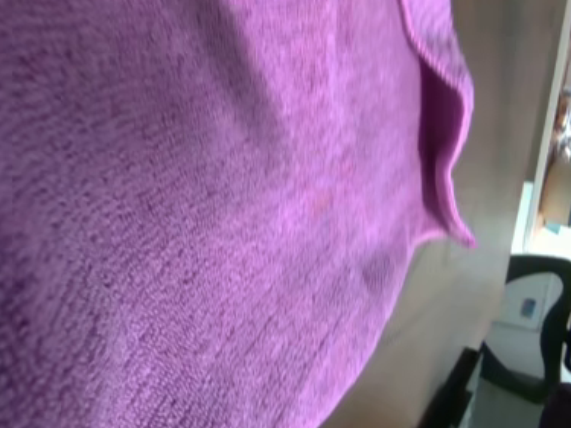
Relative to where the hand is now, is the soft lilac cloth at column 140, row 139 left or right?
left
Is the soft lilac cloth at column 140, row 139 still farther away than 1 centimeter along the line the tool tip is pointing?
yep
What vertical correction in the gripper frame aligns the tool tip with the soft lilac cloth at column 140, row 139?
up by 4.6 cm
